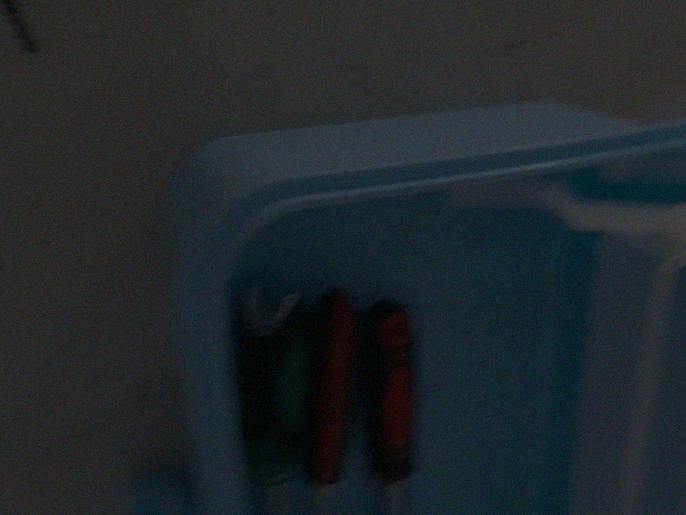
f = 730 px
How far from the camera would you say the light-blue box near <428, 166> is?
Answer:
15.5 cm
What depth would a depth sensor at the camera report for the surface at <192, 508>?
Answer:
22.3 cm
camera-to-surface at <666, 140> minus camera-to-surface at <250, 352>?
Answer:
-4.5 cm
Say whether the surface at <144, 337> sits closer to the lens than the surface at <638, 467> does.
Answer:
no
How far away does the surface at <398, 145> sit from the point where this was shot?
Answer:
17.9 cm
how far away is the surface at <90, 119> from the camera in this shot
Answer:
19.3 cm
